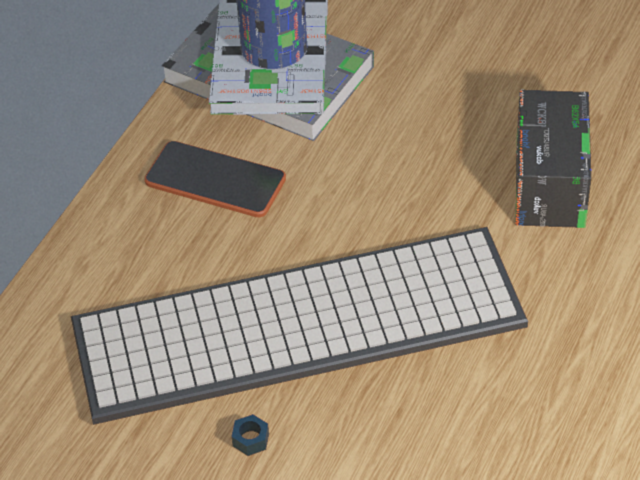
Operator: Which is closer to where the photo was taken from, the spot at x=478, y=42 or the nut at x=246, y=427?
Robot: It looks like the nut at x=246, y=427 is nearer.
Operator: In this picture, how far from the camera is the spot at x=473, y=441 in m? Round it.
Robot: Depth: 1.7 meters.
Operator: Give me the range from the camera to the phone at x=215, y=178. In m, please. Round it.
Robot: Around 1.9 meters.
Operator: Camera distance of the keyboard at x=294, y=324 in m? Round it.
Robot: 1.7 meters from the camera.
Operator: Tell me the distance between the camera and the spot at x=190, y=214. In m, please. Round it.
Robot: Around 1.9 meters.
Operator: How far from the camera would you say the box at x=553, y=159 is in m? Round it.
Robot: Estimated at 1.8 meters.
